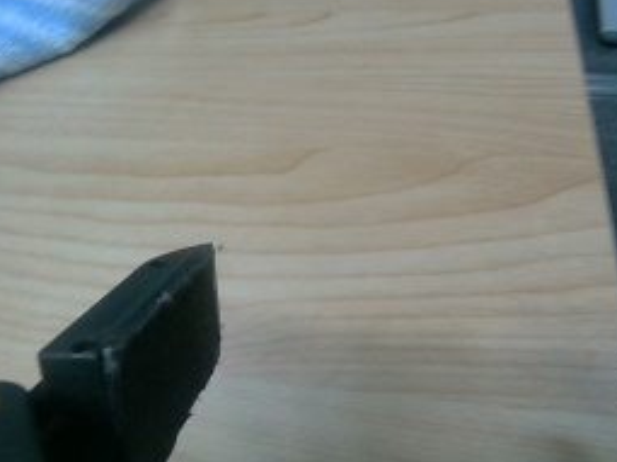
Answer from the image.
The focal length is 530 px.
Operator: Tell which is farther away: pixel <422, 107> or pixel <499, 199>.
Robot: Farther: pixel <422, 107>
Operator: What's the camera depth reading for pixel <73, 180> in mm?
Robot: Maybe 196 mm.
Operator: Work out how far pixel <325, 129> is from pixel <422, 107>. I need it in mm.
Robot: Around 37 mm.
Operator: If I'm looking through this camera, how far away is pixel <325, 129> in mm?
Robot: The camera is 195 mm from pixel <325, 129>.
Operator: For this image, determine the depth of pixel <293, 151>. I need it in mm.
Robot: 189 mm or so.
